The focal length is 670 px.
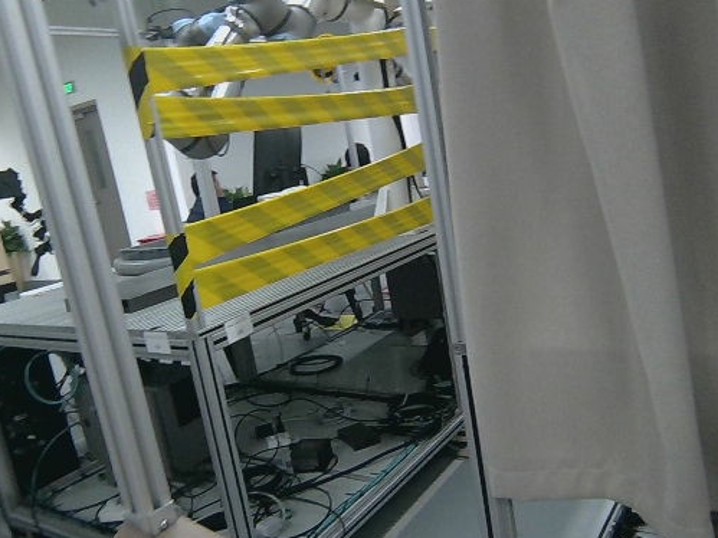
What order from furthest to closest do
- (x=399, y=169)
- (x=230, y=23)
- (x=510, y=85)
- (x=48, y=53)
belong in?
1. (x=399, y=169)
2. (x=230, y=23)
3. (x=510, y=85)
4. (x=48, y=53)

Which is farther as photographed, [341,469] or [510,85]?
[341,469]

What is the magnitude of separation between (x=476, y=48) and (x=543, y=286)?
0.352 meters

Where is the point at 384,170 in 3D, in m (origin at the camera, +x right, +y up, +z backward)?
(0.083, 0.315, -2.138)

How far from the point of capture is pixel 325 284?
5.871ft

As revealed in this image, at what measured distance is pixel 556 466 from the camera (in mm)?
1004

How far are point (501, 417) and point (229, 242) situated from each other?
2.636 feet

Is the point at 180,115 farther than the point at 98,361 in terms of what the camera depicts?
Yes

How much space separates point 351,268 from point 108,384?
53.45 inches

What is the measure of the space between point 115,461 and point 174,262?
2.882ft

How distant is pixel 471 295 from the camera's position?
986 mm

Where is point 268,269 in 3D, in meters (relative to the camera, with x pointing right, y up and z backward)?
(-0.224, -0.002, -1.656)

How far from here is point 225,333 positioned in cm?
150.0

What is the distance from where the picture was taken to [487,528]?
44.25 inches

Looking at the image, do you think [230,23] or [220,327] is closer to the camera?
[220,327]

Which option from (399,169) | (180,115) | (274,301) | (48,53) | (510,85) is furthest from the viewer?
(399,169)

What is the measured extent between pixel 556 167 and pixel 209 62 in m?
0.899

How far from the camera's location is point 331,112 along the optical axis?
190.3 centimetres

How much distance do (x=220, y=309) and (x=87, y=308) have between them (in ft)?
3.339

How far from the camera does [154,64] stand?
1.388 m

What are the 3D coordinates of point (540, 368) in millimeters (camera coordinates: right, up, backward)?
(269, -149, -988)

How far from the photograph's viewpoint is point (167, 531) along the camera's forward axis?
0.586 meters

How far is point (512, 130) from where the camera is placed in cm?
94.6
